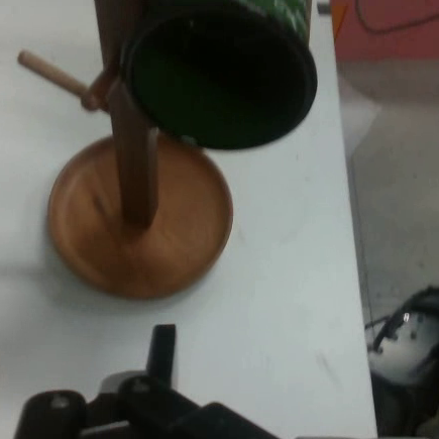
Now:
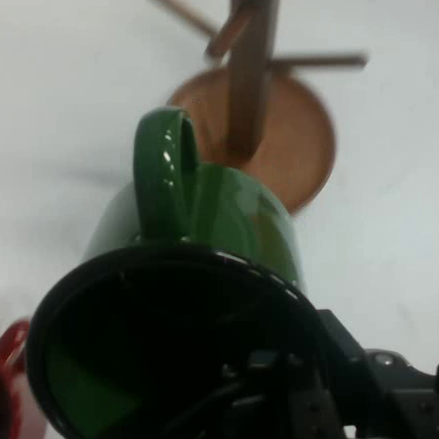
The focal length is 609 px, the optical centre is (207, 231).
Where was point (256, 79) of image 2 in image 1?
[139, 138]
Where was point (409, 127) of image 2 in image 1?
[299, 179]
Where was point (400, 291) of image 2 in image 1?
[317, 340]
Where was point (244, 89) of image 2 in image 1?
[129, 151]
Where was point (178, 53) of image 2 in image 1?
[61, 133]
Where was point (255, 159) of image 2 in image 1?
[154, 227]
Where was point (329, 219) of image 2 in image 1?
[237, 277]
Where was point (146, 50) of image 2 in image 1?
[28, 133]
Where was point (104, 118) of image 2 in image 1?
out of view
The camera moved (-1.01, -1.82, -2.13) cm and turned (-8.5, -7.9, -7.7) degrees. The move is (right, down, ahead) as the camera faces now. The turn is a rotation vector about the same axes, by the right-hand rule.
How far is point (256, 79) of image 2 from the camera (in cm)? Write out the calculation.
In image 1: (139, 138)
Lens distortion: small
Corrected for the turn = (139, 138) rotated by (8.5, 7.9, 7.7) degrees = (242, 41)
Disparity in y = 41 − 79 = -38 px
Pixels from centre = 41 − 231 = -190 px
Depth = (focal length × move down − pixels from centre × move ahead) ÷ disparity = (609 × (-1.82) − (-190) × (-2.13)) ÷ (-38) = (-1108.38 − 404.7) ÷ (-38) = -1513.08 ÷ (-38) = 39.8 cm
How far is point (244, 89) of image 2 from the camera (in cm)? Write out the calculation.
In image 1: (129, 151)
Lens distortion: small
Corrected for the turn = (129, 151) rotated by (8.5, 7.9, 7.7) degrees = (230, 53)
Disparity in y = 53 − 89 = -36 px
Pixels from centre = 53 − 231 = -178 px
Depth = (focal length × move down − pixels from centre × move ahead) ÷ disparity = (609 × (-1.82) − (-178) × (-2.13)) ÷ (-36) = (-1108.38 − 379.14) ÷ (-36) = -1487.52 ÷ (-36) = 41.3 cm
